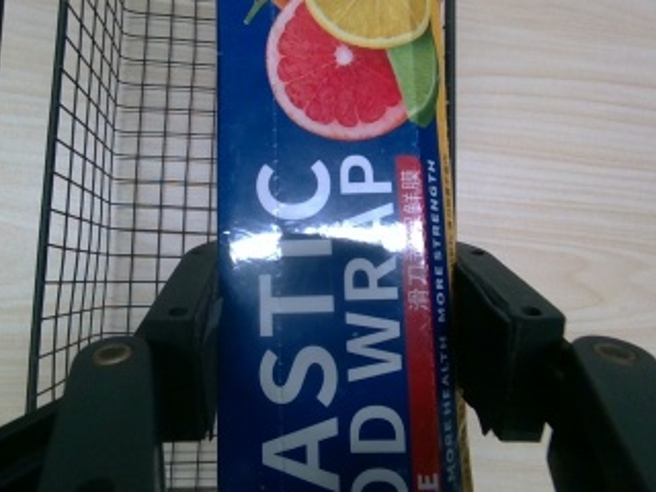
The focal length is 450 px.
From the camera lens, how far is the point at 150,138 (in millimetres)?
222

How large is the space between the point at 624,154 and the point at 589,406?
27.9cm

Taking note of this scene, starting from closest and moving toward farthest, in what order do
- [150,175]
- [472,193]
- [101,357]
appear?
[101,357] < [150,175] < [472,193]

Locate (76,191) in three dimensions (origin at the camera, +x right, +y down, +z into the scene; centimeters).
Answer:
(-12.7, -2.8, 21.3)

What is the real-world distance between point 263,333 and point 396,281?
25mm

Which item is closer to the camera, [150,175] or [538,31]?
[150,175]

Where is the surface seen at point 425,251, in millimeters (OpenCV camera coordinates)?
(17, 1, 81)

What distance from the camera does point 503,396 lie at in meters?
0.07

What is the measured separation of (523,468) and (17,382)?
27.0 centimetres

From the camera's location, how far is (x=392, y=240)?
0.08 m

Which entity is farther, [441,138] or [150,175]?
[150,175]

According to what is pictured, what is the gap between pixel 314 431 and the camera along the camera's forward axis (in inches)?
2.91

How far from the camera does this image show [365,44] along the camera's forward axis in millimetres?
85

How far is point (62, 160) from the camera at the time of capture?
21.4cm

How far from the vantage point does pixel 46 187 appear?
146 mm

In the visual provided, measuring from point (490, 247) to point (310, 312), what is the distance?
207 millimetres

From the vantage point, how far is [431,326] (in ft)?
0.26
